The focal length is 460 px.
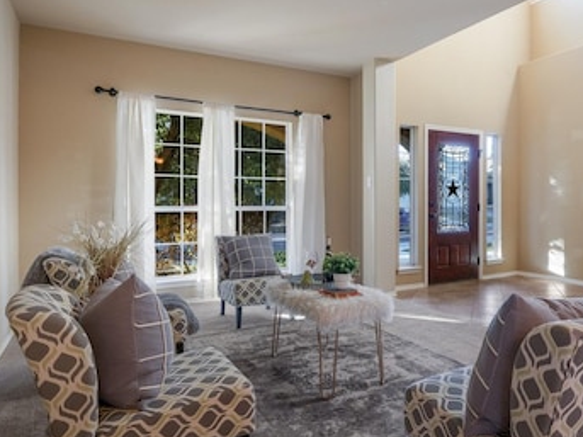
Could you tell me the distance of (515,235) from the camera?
653 centimetres

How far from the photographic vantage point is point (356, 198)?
6.05 meters

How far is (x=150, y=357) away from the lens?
1890 millimetres

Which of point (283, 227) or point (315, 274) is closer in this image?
point (315, 274)

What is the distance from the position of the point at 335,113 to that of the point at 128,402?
15.8ft

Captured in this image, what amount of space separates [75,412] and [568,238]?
6.02 meters

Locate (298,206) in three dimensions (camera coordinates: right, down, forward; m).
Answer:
(0.14, -0.16, 5.79)

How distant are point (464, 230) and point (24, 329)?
5673 millimetres

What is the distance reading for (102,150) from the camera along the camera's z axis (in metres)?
5.18

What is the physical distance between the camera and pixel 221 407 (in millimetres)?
1939

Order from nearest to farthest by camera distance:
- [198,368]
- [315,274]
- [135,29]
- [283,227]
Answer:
[198,368]
[315,274]
[135,29]
[283,227]

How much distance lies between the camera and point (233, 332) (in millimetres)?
4226

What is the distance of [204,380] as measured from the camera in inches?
80.5

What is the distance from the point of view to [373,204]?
5.39 meters

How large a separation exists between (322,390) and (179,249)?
10.4 feet

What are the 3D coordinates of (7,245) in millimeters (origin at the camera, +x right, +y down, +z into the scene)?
(-2260, 214, 4371)

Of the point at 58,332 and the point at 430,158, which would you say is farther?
the point at 430,158

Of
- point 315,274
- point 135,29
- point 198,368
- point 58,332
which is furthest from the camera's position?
point 135,29

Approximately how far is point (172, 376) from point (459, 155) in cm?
531

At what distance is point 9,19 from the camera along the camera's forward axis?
4.45m

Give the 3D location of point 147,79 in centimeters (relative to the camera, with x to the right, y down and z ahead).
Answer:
(-147, -151, 530)

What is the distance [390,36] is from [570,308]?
12.6 feet

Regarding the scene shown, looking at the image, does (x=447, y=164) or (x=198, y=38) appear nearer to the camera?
(x=198, y=38)
